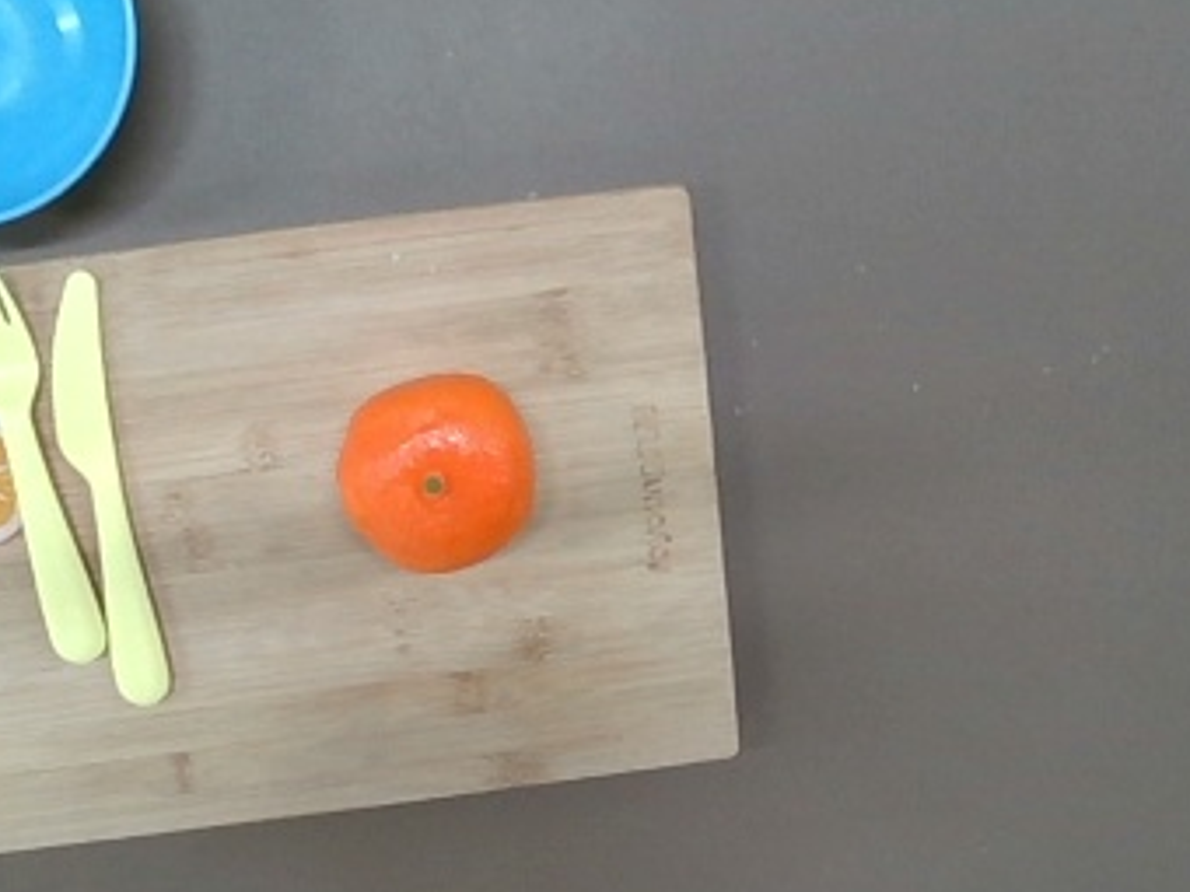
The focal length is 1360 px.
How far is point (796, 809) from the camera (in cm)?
58.9
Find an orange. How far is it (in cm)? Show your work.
Pixel: (435, 456)
Endpoints: (413, 379), (461, 569)
Size in pixels = sqrt((461 - 413)**2 + (569 - 379)**2) = 196 px
Real size ~ 7.2 cm
Distance from the camera = focal length * real size / size in pixels = 1360 * 7.2 / 196 = 50.0 cm
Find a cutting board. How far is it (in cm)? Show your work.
Pixel: (344, 683)
Endpoints: (273, 235), (342, 805)
Size in pixels = sqrt((342 - 273)**2 + (805 - 235)**2) = 574 px
Real size ~ 23.3 cm
Distance from the camera = focal length * real size / size in pixels = 1360 * 23.3 / 574 = 55.2 cm
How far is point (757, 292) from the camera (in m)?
0.545
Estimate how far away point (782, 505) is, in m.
0.562
